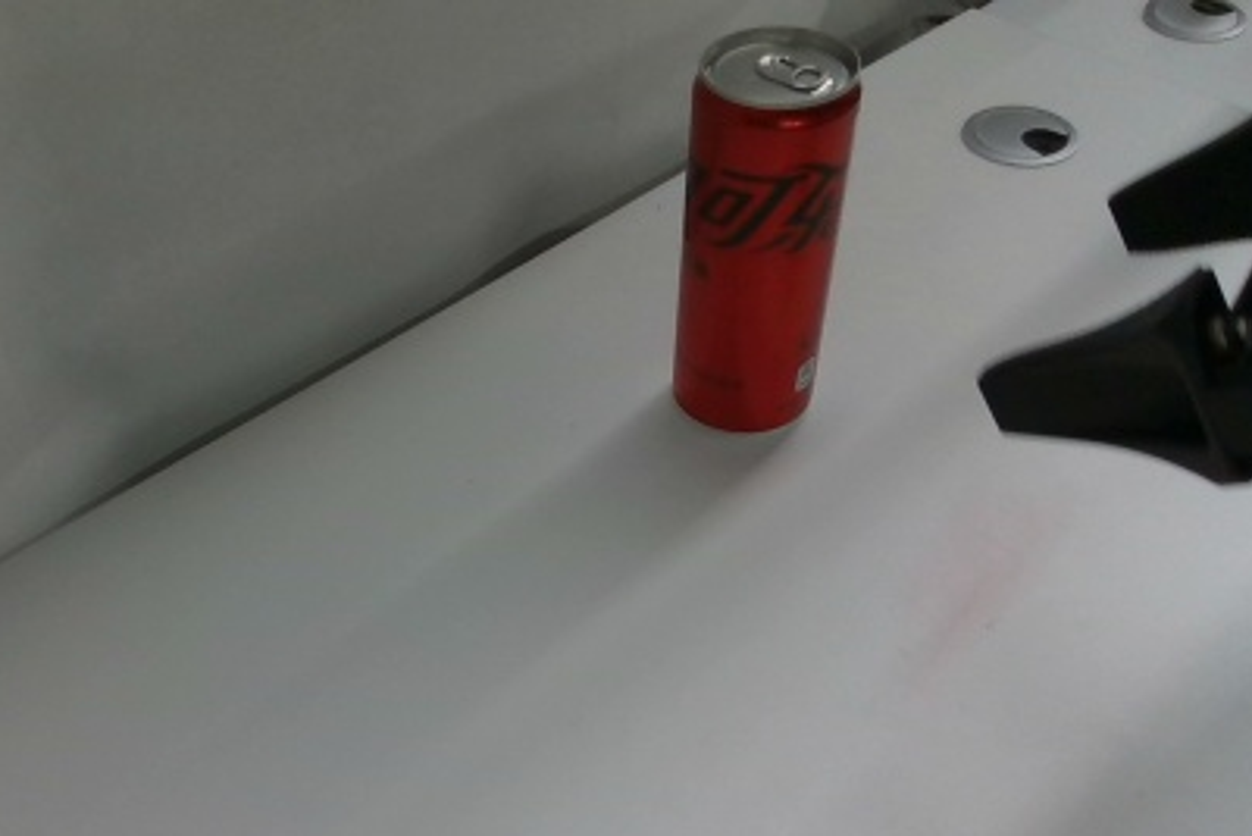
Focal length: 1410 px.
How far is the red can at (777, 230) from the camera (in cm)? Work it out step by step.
Physical size ≈ 5.1 cm
Edges: (682, 223), (835, 235)
Size in pixels = √((835 − 682)² + (235 − 223)²) = 153 px
Distance = focal length × physical size ÷ size in pixels = 1410 × 5.1 ÷ 153 = 47.0 cm
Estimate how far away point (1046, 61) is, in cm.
65.6
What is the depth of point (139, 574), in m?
0.516
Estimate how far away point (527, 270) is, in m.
0.595
